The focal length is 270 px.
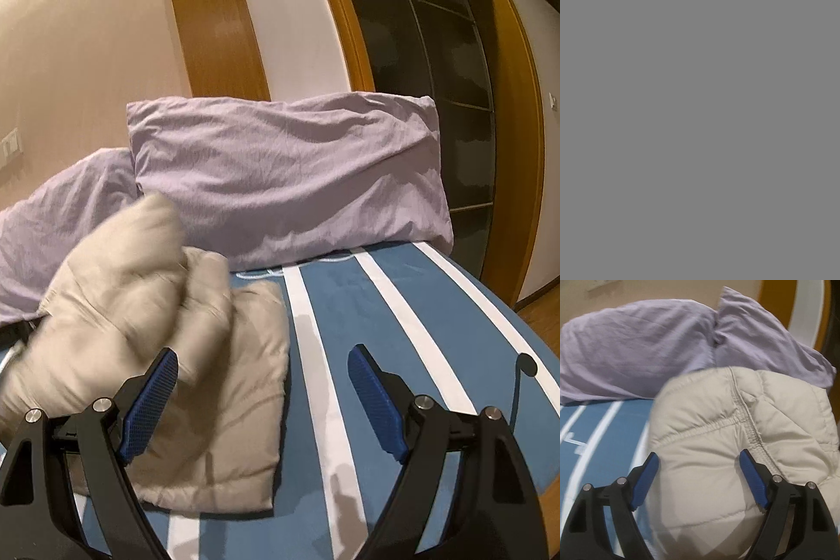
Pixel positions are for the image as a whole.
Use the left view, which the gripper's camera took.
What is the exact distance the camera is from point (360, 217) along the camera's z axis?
445 millimetres

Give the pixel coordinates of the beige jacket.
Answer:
(160, 344)

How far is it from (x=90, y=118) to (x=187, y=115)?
29.6cm

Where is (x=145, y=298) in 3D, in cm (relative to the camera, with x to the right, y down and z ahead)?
(-9.4, 1.3, 16.8)

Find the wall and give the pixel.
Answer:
[48,85]

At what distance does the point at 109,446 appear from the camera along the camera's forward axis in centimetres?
5.0

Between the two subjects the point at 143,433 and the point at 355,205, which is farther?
the point at 355,205

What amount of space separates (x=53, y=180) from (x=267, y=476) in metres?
0.66

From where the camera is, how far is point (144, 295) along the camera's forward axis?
170 millimetres

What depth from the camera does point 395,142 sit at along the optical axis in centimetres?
43.0

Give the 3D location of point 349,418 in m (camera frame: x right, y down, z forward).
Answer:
(0.065, 0.126, 0.214)

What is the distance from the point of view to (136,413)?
66 millimetres

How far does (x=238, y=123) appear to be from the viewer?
39.5 cm

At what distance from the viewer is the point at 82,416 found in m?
0.06

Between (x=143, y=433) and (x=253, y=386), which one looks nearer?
(x=143, y=433)

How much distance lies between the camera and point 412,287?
360 millimetres

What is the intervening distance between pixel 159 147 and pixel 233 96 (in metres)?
0.20

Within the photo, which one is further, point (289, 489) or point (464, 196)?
point (464, 196)

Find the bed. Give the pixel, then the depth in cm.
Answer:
(414, 309), 31.9 cm

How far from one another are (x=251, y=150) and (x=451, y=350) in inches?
16.14
